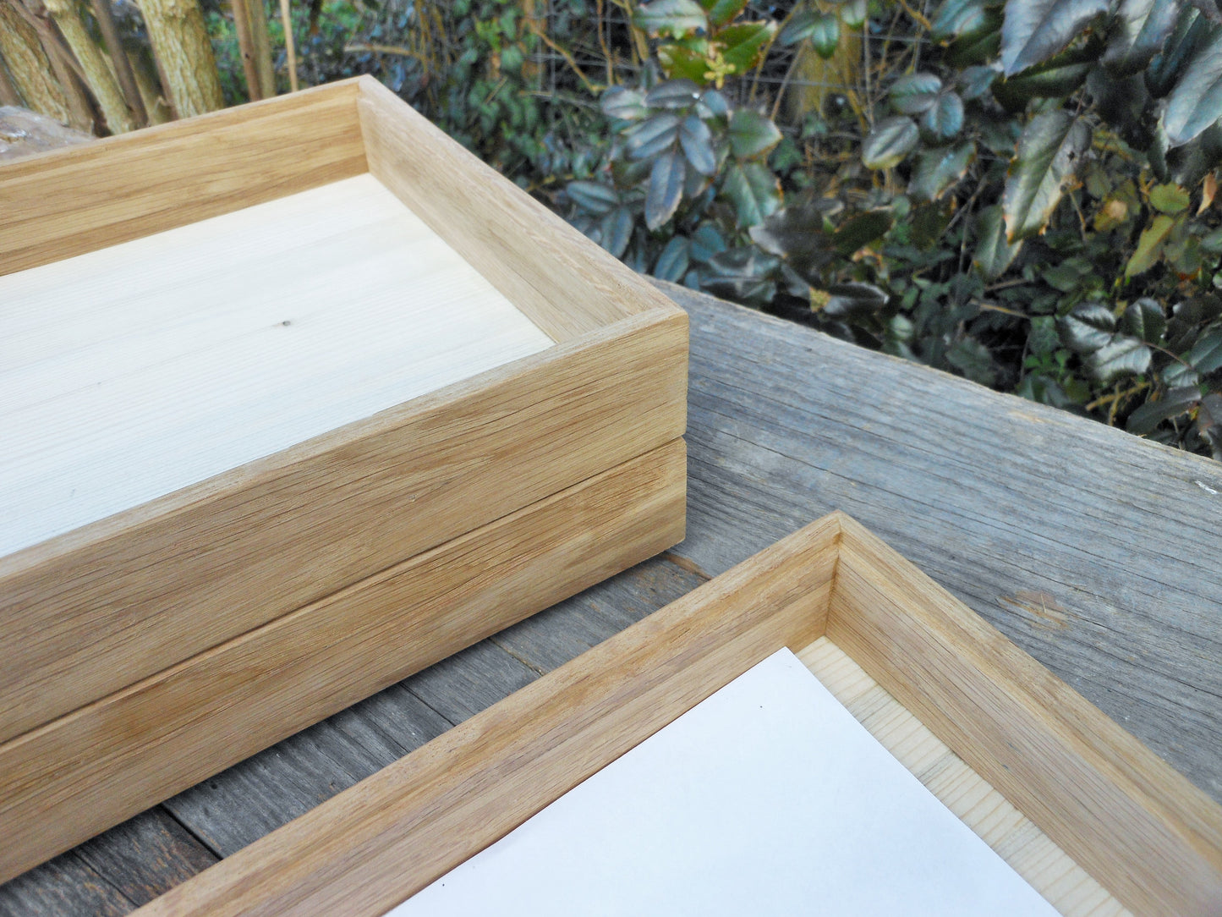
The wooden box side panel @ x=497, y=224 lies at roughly 0.69m from the camera.
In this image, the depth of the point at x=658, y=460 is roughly 0.63m.
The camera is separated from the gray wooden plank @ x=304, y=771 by 0.59m.
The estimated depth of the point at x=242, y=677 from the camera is 0.56m.
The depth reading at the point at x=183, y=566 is 0.52m.
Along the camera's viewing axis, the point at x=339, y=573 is 0.56m out.
